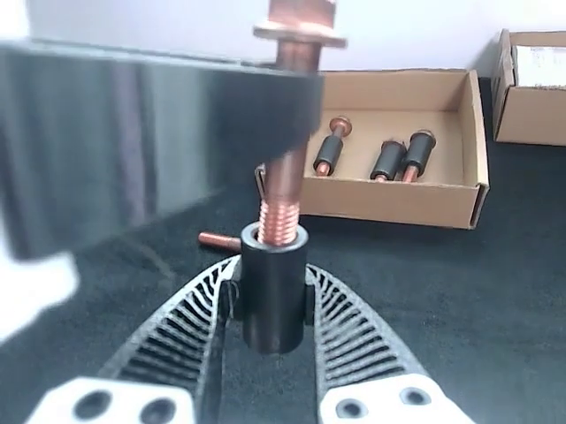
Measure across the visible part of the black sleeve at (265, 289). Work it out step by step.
Actual size ≈ 2.0 cm
Edge pixels: (238, 288), (305, 291)
Size in pixels = √((305 - 238)² + (291 - 288)²) = 67 px
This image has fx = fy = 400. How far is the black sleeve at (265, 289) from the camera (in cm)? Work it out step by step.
Distance from the camera = focal length · actual size / size in pixels = 400 · 2.0 / 67 = 11.9 cm
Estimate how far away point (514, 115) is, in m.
0.316
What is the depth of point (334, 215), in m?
0.295
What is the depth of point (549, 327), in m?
0.219
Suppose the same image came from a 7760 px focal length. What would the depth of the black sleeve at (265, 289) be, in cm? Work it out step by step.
Distance from the camera = focal length · actual size / size in pixels = 7760 · 2.0 / 67 = 231.6 cm
